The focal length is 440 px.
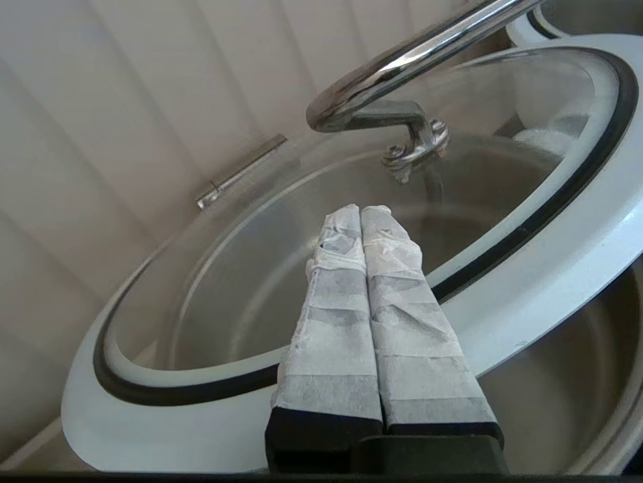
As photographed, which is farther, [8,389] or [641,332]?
[8,389]

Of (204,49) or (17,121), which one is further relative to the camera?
(204,49)

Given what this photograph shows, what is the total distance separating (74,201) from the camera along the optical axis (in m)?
0.362

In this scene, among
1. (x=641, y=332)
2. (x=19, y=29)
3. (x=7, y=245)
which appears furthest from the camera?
(x=7, y=245)

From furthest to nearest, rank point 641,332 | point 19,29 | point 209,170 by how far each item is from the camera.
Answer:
point 209,170 → point 19,29 → point 641,332

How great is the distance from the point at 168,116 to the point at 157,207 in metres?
0.085

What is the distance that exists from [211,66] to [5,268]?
0.240 m

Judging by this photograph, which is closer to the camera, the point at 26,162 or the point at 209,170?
the point at 26,162

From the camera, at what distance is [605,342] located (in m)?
0.273

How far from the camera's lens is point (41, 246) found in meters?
0.361

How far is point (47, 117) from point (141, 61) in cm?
8.3

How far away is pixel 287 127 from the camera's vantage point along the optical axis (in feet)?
1.474

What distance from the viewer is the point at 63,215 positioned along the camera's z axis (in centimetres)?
36.1

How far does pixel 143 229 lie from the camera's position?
1.341 ft

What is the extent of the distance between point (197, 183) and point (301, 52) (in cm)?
16.3

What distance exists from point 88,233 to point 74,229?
1.2 cm

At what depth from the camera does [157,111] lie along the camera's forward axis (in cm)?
37.0

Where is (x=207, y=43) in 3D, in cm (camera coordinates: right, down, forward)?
(-9.6, -16.8, 36.9)

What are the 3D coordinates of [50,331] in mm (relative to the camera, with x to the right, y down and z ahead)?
(-248, 83, 394)

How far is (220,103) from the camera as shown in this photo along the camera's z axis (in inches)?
15.68

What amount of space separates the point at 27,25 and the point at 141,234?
184mm

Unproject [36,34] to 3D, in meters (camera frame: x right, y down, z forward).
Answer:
(-0.198, -0.143, 0.299)

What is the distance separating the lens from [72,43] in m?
0.314
